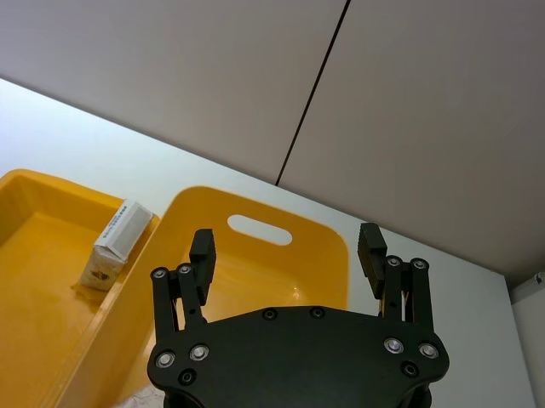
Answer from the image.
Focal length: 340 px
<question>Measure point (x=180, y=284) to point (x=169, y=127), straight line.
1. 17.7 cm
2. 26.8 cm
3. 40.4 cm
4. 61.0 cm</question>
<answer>3</answer>
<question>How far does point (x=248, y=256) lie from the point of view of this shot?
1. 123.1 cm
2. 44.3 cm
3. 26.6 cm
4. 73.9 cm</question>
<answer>2</answer>
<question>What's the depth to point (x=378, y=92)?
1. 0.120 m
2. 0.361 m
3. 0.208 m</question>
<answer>2</answer>
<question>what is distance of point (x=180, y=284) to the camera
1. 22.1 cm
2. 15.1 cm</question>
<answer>2</answer>
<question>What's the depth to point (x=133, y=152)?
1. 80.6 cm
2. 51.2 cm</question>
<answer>2</answer>
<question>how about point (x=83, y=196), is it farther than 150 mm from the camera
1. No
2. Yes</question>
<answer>2</answer>
